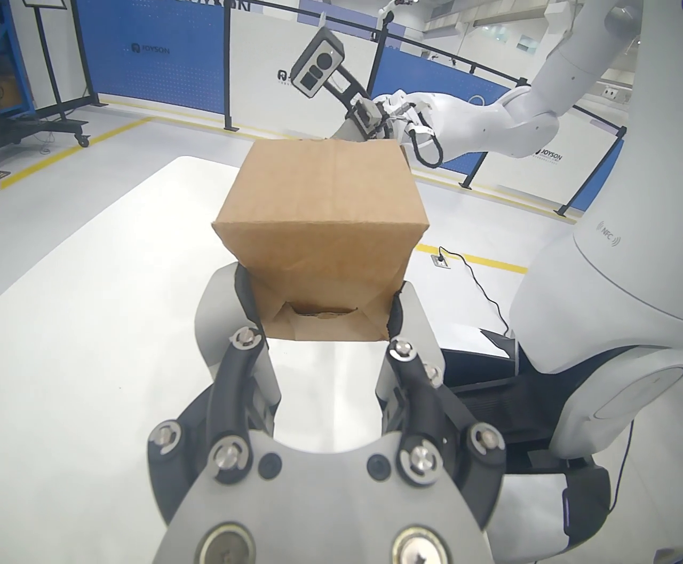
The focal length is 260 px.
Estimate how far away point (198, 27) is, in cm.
221.0
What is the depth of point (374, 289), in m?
0.113
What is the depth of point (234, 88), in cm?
257.9
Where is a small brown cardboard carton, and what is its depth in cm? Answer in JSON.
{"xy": [326, 222], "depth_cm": 8.6}
